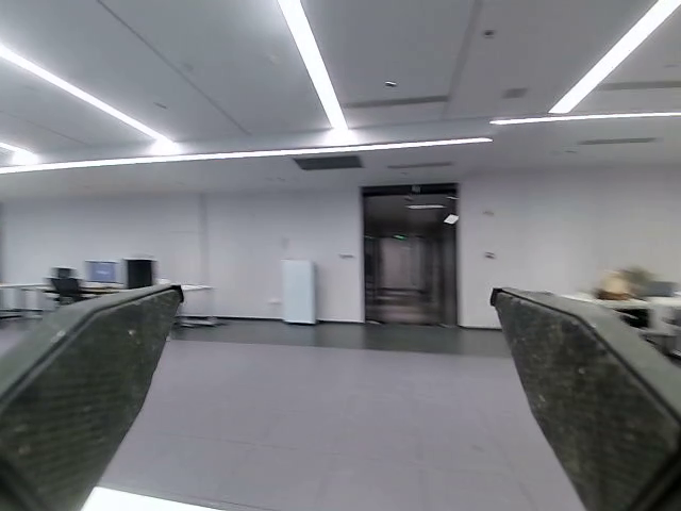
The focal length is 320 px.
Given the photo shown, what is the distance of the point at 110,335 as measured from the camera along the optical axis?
75mm

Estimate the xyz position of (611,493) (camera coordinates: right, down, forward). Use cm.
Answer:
(5.7, 4.6, 6.6)

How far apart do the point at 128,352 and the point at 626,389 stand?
110mm

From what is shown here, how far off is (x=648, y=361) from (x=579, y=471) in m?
0.029

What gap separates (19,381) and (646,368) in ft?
0.408

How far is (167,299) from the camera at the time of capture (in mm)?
92

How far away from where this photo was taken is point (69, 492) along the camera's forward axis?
7.4cm

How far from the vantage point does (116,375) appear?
77mm

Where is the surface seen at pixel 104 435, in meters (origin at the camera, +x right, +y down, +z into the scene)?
(-0.057, 0.039, 0.078)

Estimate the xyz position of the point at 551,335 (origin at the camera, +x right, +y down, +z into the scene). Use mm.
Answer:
(49, 14, 75)

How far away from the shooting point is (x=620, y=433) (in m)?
0.065

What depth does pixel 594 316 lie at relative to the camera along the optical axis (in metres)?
0.069

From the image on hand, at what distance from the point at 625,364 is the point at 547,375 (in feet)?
0.053

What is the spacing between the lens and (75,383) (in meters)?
0.072

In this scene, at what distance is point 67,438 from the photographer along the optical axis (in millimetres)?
72

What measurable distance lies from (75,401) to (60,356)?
0.47 inches

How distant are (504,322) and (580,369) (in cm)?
2.5

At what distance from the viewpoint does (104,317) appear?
74 millimetres
